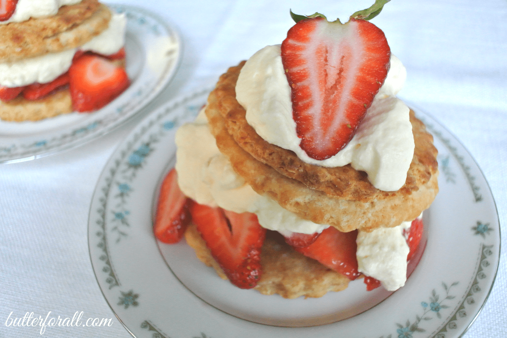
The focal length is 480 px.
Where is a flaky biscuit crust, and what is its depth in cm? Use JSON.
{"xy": [306, 191], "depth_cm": 16.3}
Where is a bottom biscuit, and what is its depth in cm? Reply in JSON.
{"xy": [279, 268], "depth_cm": 19.2}
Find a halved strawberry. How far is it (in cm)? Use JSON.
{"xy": [332, 79], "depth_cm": 15.9}
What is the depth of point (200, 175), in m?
0.199
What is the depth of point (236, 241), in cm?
19.0
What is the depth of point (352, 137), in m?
0.157
